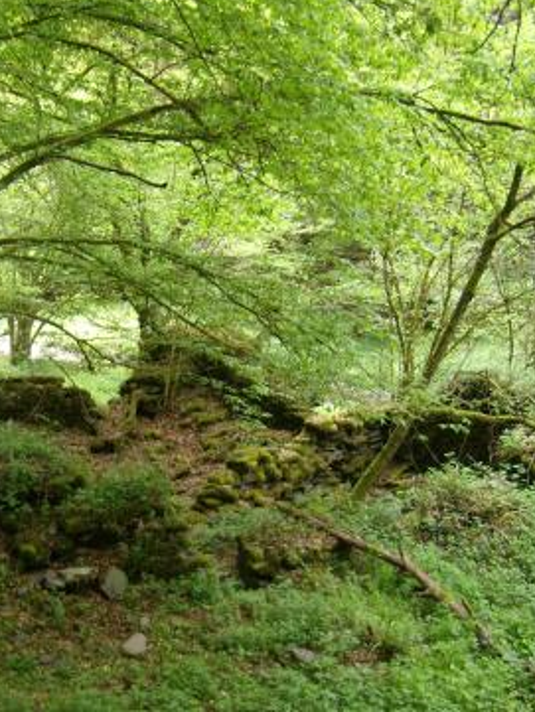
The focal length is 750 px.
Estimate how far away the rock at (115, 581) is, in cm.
715.2
